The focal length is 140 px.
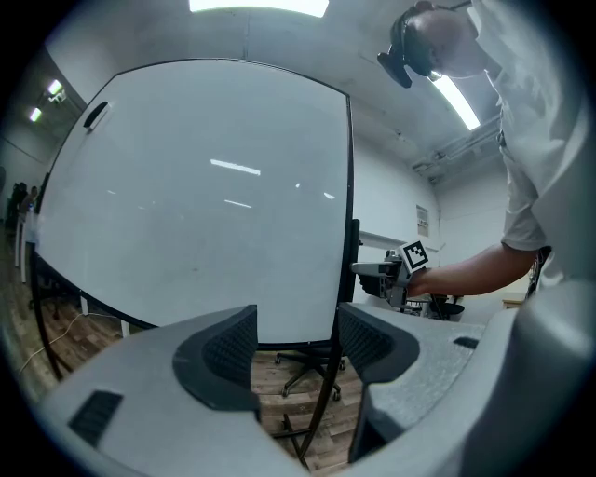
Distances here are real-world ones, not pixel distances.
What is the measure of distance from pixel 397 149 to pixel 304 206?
116.78 inches

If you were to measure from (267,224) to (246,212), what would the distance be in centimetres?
5.2

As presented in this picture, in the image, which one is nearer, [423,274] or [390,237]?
[423,274]

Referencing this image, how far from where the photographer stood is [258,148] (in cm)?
30.2

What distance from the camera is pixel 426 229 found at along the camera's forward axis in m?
2.27

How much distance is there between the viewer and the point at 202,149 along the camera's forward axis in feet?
0.86

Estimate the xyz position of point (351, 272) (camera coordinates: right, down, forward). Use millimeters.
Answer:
(129, 90, 339)

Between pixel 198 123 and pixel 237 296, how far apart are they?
17.47 inches

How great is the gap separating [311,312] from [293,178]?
318 mm

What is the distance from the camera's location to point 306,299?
0.993 ft

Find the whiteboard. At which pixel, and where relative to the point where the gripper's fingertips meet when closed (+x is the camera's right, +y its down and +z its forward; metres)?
[206,197], offset (-0.208, -0.138, 0.151)

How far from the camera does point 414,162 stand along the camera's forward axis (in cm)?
222.0

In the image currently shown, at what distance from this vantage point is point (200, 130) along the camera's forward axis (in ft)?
0.86

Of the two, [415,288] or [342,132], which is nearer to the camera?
[415,288]

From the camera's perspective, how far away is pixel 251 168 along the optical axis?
0.962 feet

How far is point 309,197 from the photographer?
326 millimetres

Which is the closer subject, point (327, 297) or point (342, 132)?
point (327, 297)

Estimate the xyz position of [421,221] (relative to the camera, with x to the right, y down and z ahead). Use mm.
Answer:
(2348, -307, 2242)
